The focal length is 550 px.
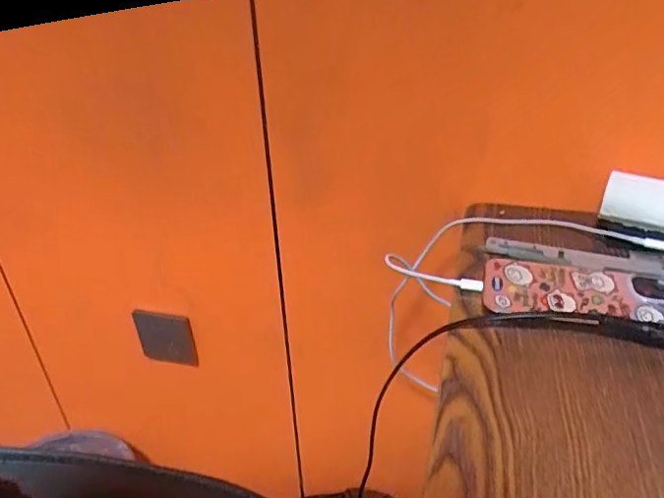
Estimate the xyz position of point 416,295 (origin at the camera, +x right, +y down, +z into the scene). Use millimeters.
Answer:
(96, 52, 615)

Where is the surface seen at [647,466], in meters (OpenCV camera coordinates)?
(0.171, 0.118, 0.292)

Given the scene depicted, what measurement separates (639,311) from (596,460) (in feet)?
0.424

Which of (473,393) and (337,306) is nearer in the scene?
(473,393)

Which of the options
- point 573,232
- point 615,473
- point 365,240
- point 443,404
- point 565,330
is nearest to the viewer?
point 615,473

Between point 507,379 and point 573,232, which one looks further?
point 573,232

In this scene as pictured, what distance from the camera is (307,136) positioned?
390 mm

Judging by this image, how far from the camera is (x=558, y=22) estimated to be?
43.6cm

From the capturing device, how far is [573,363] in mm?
355

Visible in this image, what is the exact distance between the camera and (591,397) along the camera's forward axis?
0.331m

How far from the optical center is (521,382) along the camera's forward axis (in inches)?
13.48

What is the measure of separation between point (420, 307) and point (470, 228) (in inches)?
6.60

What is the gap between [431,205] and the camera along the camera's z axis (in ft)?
1.869

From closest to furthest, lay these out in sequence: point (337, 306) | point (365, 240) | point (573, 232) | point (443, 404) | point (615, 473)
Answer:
point (615, 473) → point (443, 404) → point (573, 232) → point (365, 240) → point (337, 306)

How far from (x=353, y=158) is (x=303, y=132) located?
0.070m

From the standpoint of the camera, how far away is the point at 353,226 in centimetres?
58.1

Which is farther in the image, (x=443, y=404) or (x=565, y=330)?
(x=565, y=330)

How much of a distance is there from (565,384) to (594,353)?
4.3 centimetres

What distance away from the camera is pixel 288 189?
1.729ft

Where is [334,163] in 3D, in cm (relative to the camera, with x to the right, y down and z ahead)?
(0.3, -7.0, 45.0)

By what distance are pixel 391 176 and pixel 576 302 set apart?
7.64 inches

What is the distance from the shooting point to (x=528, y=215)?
0.505 m

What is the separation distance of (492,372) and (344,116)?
0.192 m
